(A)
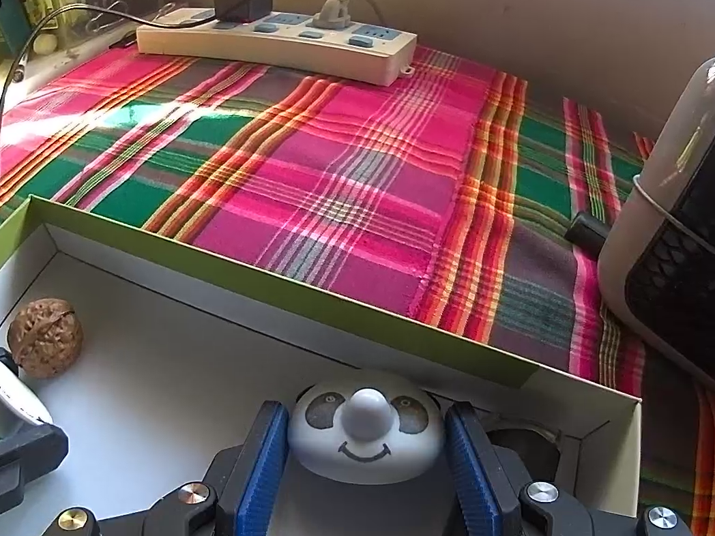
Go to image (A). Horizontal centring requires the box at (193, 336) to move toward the right.
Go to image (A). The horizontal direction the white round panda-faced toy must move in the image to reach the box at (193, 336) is left.
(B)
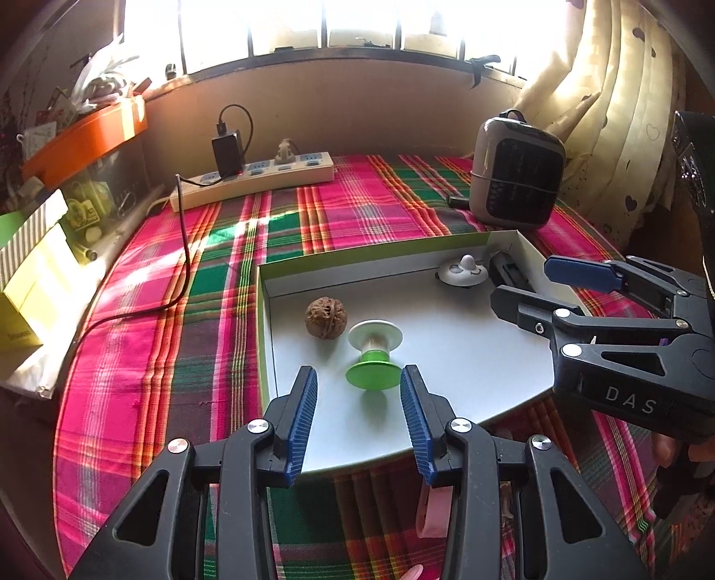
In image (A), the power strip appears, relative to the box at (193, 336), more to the right.
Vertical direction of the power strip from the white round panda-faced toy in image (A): up
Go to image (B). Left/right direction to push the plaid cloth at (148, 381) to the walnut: right.
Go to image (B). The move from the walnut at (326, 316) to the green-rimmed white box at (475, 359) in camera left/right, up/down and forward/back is 102 mm right, 31 mm down and 5 mm forward.
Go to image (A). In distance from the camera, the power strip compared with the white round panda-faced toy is farther.
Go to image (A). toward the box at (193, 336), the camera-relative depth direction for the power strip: closer
